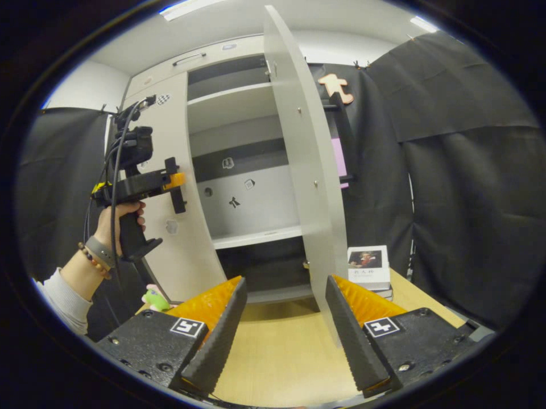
is the spot at pixel (241, 280) closer than 34 centimetres to the camera
(Y/N)
=> Y
Give a pixel on the small green toy, and its distance along the optical axis in cm. (Use 'null' if it's out of view.)
=> (154, 298), 58 centimetres
Is the spot at pixel (235, 198) less than 50 centimetres out from the lens? (Y/N)
=> N
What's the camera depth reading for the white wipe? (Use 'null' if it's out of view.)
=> null
